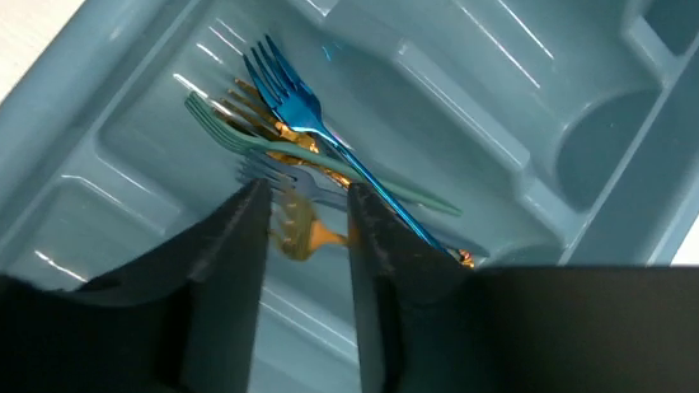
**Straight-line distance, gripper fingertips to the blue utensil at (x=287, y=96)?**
The fingertips are 12.4 centimeters from the blue utensil at (x=287, y=96).

